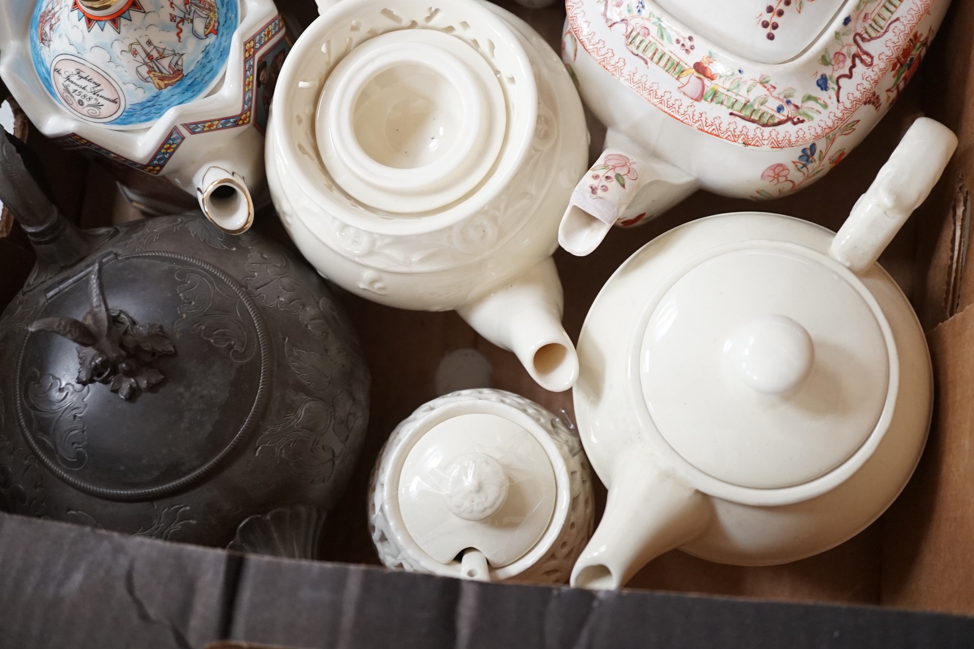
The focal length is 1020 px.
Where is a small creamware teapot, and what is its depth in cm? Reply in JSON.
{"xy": [755, 382], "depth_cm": 37.5}
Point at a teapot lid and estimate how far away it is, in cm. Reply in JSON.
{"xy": [767, 363], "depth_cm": 36.9}
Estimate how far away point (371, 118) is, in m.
0.473
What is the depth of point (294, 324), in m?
0.461
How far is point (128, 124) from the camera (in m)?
0.446
